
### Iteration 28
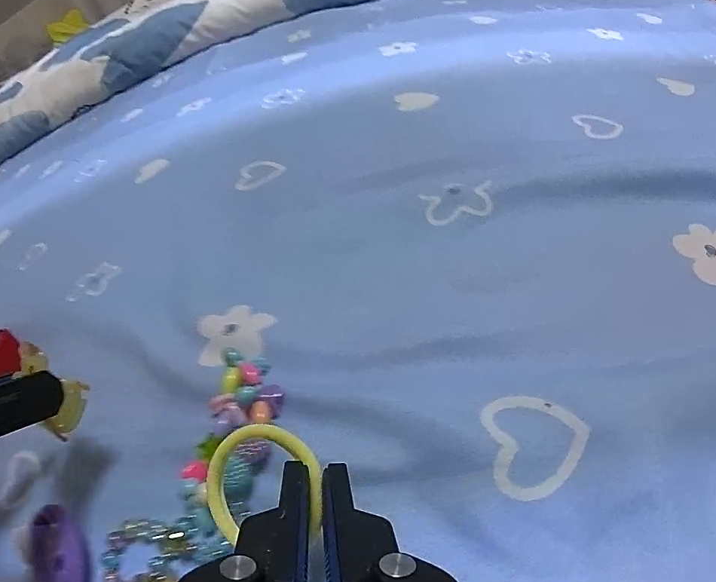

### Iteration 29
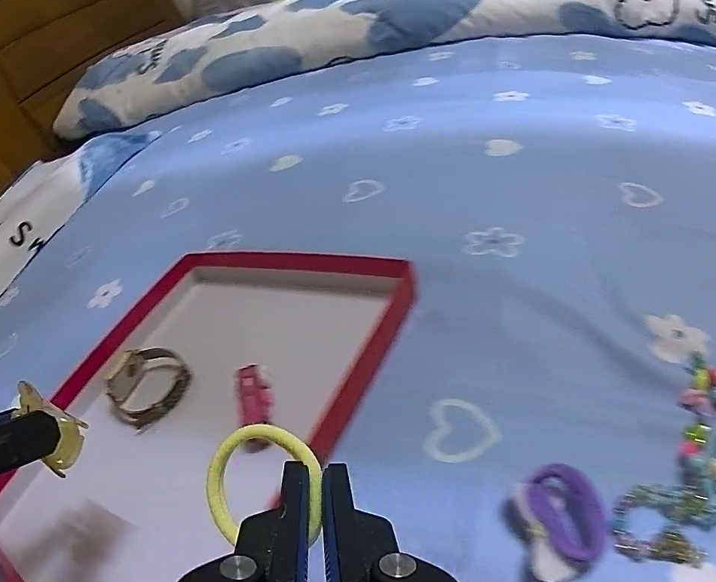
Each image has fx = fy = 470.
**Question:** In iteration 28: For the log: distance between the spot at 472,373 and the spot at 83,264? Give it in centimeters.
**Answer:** 30.0 cm.


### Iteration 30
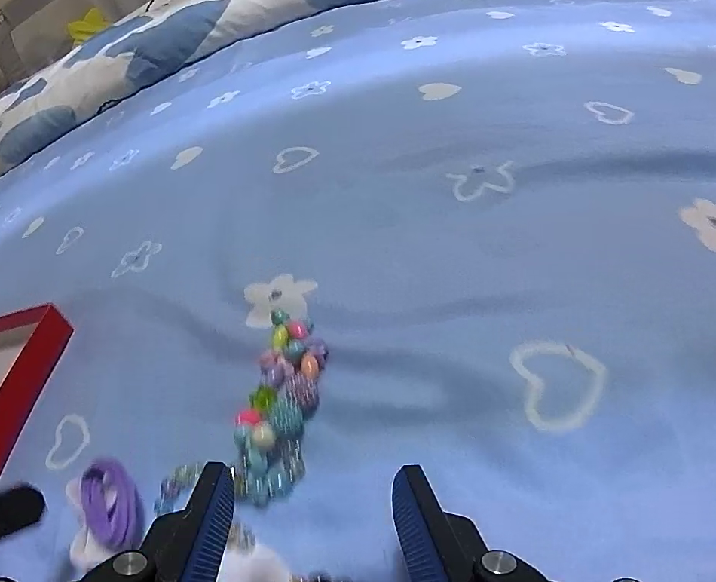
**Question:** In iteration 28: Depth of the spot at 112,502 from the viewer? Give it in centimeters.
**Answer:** 16.4 cm.

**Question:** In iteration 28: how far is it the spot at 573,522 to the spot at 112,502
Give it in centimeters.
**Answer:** 18.1 cm.


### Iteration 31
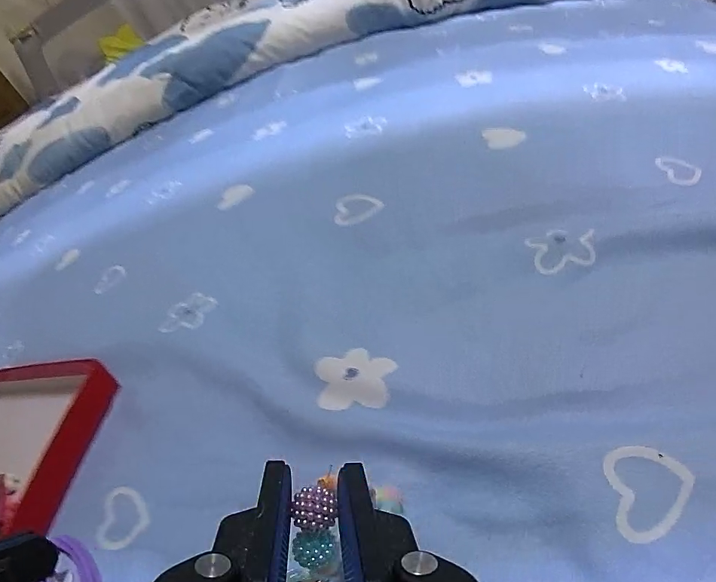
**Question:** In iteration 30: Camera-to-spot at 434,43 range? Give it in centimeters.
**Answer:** 47.0 cm.

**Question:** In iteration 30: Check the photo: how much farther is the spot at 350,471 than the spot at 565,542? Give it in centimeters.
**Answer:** 4.2 cm.

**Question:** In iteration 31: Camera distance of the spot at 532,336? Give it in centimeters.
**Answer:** 21.1 cm.

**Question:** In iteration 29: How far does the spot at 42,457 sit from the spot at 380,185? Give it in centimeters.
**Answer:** 35.6 cm.

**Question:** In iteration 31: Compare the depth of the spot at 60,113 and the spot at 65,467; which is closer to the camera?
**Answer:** The spot at 65,467.

